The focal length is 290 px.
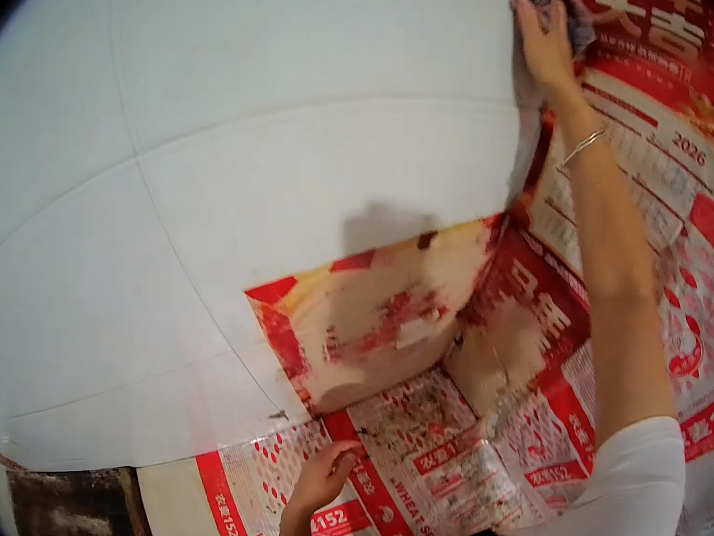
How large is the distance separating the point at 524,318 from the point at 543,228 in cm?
17.4

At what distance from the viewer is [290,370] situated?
19.04 inches

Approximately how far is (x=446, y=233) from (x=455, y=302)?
8.74 inches

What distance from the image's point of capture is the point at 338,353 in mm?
508

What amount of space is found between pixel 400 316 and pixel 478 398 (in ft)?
1.30

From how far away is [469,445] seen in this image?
2.140ft

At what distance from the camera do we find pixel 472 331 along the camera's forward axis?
63.7cm

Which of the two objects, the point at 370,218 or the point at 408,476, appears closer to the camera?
the point at 370,218

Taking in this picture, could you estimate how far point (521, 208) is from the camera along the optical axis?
1.337 feet

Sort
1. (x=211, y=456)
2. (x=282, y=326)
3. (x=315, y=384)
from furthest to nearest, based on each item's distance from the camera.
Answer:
(x=211, y=456) > (x=315, y=384) > (x=282, y=326)

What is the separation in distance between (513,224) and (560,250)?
0.325ft

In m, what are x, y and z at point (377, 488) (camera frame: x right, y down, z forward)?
(0.045, 0.554, 0.583)

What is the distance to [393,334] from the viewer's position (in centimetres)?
54.6

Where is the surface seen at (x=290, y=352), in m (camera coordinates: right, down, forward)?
(-0.107, 0.132, 0.442)

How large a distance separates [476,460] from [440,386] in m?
0.25

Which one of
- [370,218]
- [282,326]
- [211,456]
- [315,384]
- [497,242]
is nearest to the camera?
[370,218]

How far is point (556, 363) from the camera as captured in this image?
397 millimetres

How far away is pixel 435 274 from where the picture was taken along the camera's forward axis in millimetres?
469

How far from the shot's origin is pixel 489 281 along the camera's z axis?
1.776ft

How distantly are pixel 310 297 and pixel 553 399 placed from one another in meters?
0.45

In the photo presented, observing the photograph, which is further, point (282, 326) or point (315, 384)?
point (315, 384)

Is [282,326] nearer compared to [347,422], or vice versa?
[282,326]

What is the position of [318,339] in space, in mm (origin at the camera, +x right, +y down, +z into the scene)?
(-61, 112, 453)
